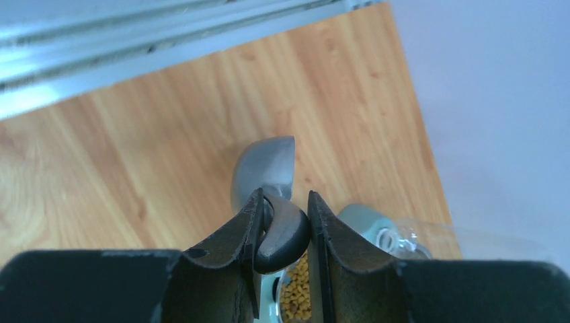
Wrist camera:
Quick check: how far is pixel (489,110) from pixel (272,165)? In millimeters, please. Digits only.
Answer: 394
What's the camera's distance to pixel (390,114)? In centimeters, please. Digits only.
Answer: 45.8
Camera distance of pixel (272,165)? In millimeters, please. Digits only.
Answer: 182
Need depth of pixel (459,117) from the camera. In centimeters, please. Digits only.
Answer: 45.7
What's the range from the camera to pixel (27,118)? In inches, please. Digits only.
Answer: 8.8
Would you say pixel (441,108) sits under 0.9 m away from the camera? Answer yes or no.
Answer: Yes
